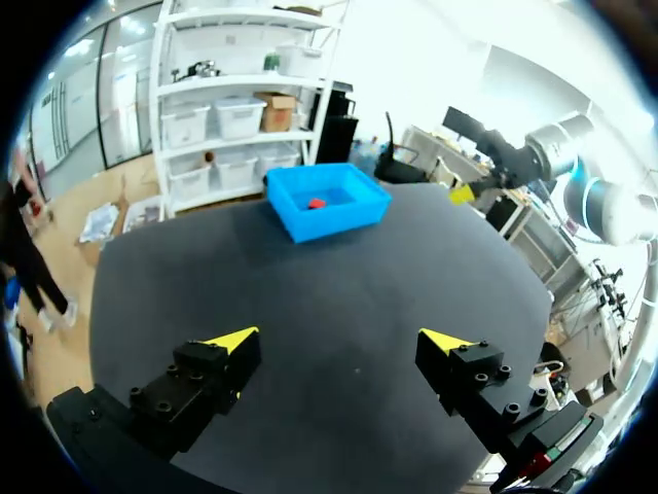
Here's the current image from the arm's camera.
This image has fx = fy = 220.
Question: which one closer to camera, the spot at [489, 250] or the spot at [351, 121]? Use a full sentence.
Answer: Checking the spot at [489, 250] against the spot at [351, 121], the one with less depth is the spot at [489, 250].

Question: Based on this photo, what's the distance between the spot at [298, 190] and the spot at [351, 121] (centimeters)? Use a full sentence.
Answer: The distance separating the spot at [298, 190] and the spot at [351, 121] is roughly 144.6 cm.

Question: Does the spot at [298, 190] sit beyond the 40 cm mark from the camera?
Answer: yes

